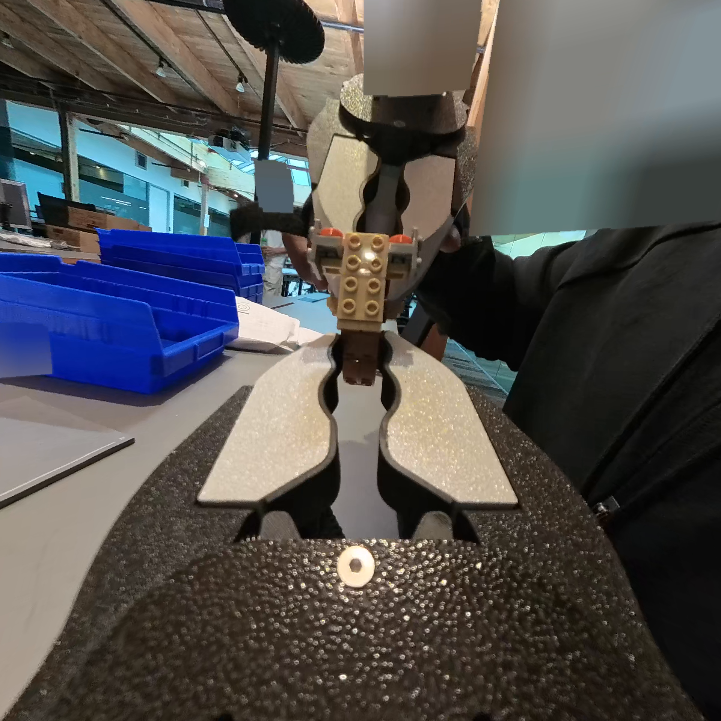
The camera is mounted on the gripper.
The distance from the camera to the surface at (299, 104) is 487 centimeters.
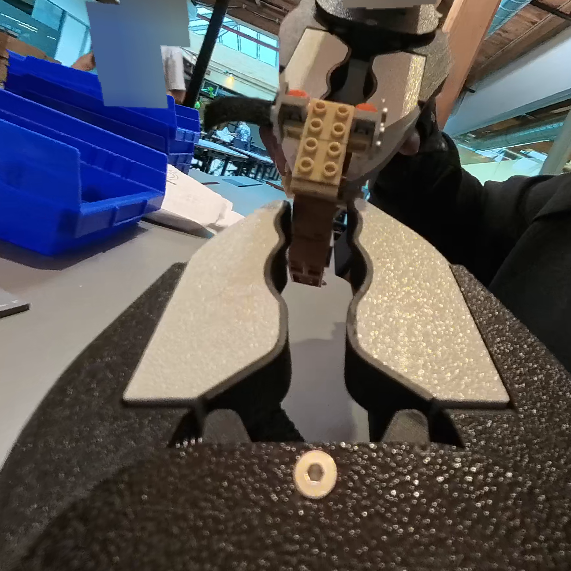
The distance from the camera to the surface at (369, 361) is 7 centimeters.
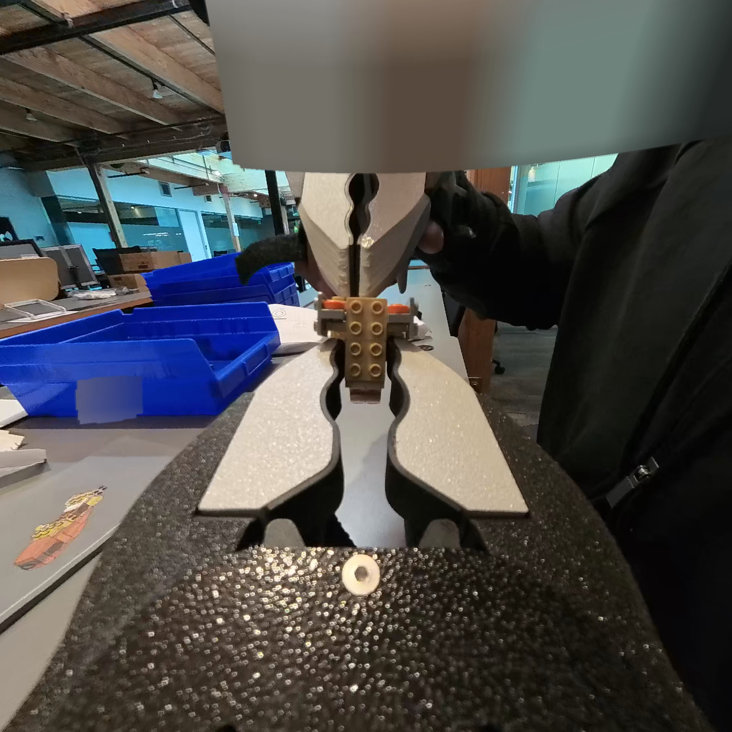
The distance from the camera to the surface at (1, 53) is 324 centimeters.
